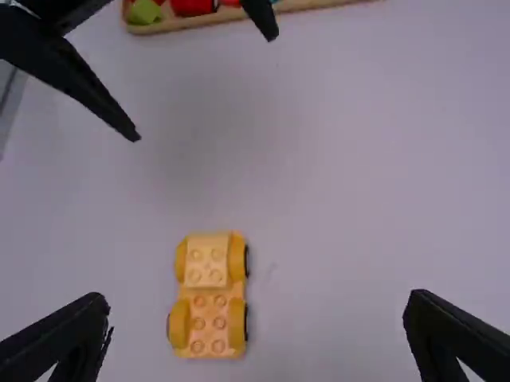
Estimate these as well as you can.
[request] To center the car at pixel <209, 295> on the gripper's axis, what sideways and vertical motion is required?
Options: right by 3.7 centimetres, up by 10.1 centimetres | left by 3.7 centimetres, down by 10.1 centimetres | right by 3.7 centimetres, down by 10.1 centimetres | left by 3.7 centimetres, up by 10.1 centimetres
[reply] left by 3.7 centimetres, down by 10.1 centimetres
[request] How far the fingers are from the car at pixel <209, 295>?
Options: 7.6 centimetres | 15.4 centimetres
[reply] 15.4 centimetres
